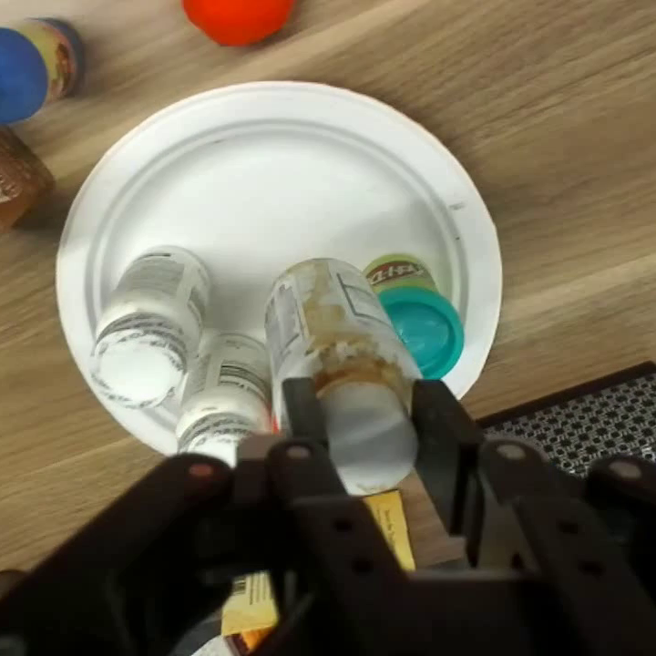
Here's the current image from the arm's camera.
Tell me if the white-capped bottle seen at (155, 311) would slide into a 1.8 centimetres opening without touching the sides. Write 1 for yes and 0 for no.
0

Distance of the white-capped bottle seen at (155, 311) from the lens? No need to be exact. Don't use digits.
Twenty-eight centimetres.

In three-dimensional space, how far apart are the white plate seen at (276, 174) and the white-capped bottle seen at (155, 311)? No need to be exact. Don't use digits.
Nine centimetres.

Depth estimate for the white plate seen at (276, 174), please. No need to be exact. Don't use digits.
Thirty-two centimetres.

